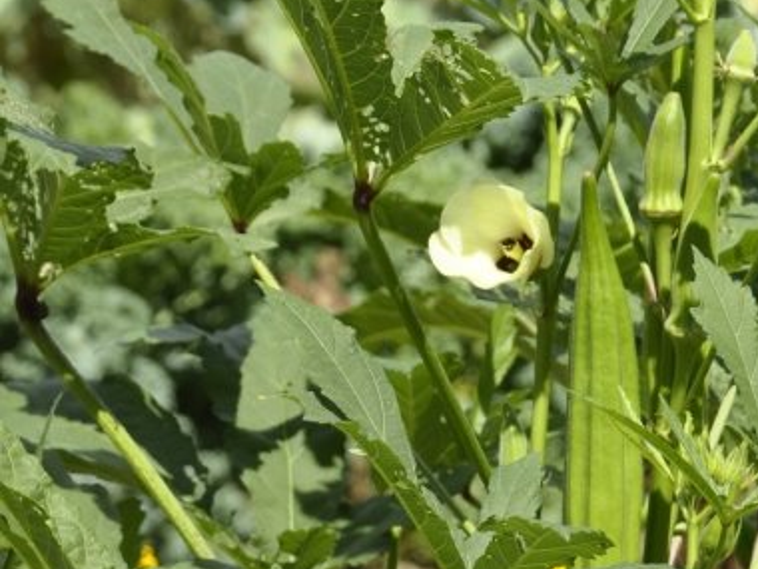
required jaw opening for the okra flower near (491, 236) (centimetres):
5
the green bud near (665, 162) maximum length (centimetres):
5
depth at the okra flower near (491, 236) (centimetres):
110
